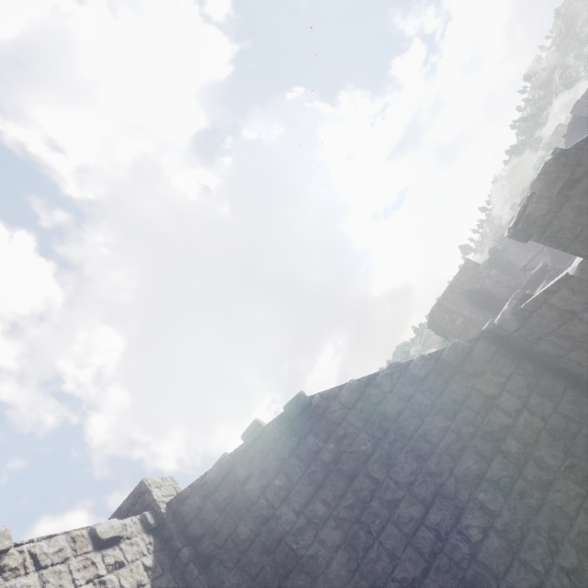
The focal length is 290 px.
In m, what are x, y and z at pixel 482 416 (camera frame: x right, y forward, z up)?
(4.24, 6.61, -2.76)

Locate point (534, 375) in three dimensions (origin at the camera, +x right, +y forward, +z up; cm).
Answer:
(553, 677, -187)

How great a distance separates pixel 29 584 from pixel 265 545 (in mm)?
4109

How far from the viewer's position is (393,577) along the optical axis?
5.69 m

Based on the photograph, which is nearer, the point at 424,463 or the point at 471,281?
the point at 424,463

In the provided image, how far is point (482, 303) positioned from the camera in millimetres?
29297

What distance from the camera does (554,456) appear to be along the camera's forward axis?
5965 millimetres

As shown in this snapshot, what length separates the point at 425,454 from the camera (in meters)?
6.53

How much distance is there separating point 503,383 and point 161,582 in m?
8.49

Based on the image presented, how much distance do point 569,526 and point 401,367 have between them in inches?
156

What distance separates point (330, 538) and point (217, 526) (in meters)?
2.69

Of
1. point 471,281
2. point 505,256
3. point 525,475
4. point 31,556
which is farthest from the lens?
point 505,256

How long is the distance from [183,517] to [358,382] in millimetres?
5476

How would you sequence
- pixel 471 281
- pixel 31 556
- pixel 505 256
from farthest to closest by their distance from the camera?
pixel 505 256 > pixel 471 281 > pixel 31 556

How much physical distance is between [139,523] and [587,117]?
72.4 meters

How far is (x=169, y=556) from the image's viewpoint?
6.63 metres

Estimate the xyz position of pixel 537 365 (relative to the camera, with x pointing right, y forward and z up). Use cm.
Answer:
(568, 685, -166)

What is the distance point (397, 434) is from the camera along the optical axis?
6.87 meters

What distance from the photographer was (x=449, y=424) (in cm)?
670

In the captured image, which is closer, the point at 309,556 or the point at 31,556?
the point at 31,556

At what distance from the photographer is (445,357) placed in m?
7.36

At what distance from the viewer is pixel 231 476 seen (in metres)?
7.40

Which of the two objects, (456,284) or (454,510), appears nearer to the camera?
(454,510)
